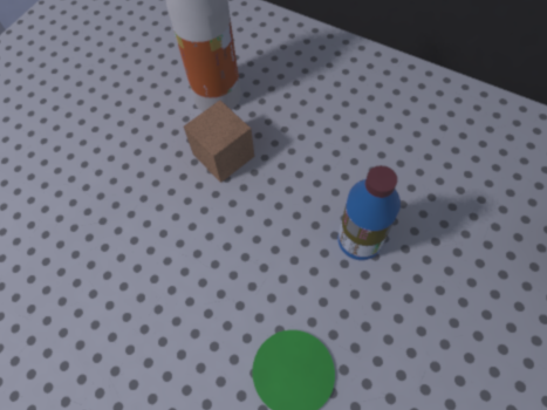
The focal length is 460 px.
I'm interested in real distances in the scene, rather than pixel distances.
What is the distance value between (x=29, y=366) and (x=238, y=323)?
0.850 feet

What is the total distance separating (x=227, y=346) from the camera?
55.5cm

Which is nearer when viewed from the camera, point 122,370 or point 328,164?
point 122,370

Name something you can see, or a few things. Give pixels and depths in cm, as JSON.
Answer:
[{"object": "box", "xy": [220, 141], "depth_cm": 59.9}, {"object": "bottle", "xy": [200, 19], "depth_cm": 54.2}, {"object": "coaster", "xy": [293, 374], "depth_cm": 53.6}]

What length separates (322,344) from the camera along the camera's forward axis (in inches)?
21.62

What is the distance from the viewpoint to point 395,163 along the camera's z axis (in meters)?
0.659

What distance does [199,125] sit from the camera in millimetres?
611

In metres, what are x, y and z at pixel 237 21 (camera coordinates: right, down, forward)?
(-0.063, -0.320, 0.795)

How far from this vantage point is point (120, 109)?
719 millimetres

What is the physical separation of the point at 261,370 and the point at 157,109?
0.422m

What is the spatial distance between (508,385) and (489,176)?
26.9cm

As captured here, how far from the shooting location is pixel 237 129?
606mm

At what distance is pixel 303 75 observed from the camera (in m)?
0.736

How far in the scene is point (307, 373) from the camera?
53.6 cm

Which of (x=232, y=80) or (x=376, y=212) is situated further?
(x=232, y=80)

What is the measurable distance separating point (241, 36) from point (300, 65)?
0.119 metres

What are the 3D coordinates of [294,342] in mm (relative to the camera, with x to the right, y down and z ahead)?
(25, 163, 551)
